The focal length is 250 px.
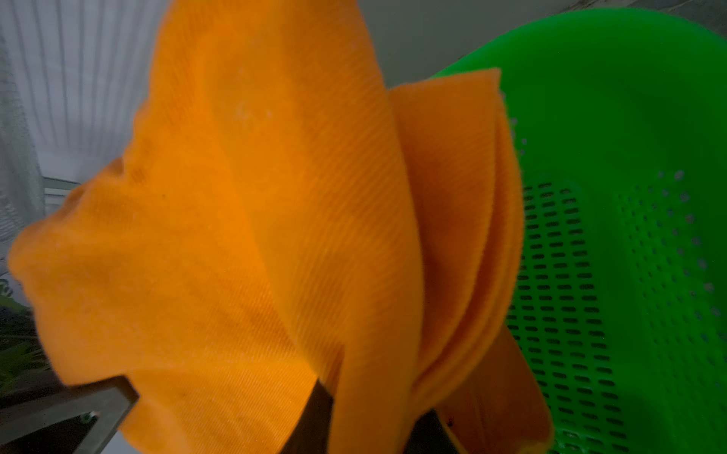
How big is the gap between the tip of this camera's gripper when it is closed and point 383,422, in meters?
0.040

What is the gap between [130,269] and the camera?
0.115 meters

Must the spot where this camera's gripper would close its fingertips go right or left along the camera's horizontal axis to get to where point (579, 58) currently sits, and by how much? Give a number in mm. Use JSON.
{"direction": "right", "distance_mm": 99}

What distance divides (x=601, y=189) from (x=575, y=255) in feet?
0.138

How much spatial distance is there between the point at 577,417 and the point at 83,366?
0.281 meters

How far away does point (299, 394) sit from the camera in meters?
0.104

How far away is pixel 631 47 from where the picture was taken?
0.340 feet

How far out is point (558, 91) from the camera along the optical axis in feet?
0.439

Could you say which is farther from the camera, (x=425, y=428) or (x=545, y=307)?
(x=545, y=307)

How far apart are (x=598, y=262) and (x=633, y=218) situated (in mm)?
30

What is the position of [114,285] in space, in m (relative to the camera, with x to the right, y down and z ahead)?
(-0.115, 0.027, 0.118)

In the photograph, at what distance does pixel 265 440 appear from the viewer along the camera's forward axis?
4.66 inches

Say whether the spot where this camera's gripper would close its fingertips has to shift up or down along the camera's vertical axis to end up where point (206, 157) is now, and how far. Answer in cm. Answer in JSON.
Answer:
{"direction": "up", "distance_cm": 7.0}

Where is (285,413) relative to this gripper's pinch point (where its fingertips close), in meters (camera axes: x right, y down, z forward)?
(-0.034, 0.026, 0.014)

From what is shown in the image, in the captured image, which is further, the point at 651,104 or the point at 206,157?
the point at 651,104

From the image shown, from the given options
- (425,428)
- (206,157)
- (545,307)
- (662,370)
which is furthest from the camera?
(545,307)

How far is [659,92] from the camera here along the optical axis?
0.107 metres

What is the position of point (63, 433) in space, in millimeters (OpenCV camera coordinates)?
(-143, 94, 122)

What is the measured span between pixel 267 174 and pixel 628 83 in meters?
0.158

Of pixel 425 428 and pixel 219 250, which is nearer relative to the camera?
pixel 425 428

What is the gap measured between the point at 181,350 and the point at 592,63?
219mm

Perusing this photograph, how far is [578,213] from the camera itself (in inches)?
6.58

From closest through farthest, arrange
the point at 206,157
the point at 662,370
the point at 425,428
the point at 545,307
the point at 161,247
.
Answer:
the point at 425,428
the point at 206,157
the point at 161,247
the point at 662,370
the point at 545,307

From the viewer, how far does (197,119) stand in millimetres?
76

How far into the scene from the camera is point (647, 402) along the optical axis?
0.142m

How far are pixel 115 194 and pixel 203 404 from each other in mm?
97

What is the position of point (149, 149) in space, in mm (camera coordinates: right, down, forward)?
(-73, -24, 87)
